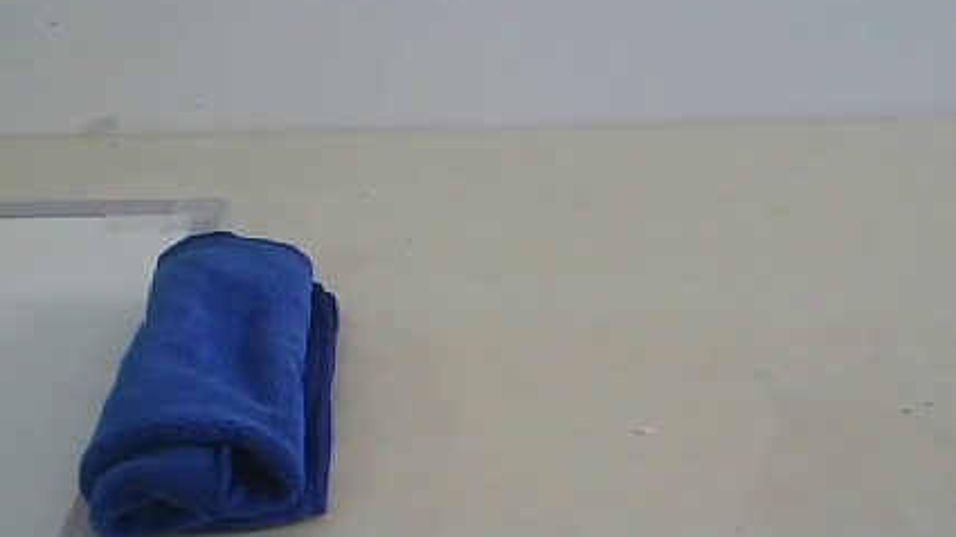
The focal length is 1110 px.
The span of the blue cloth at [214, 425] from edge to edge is 78 millimetres.
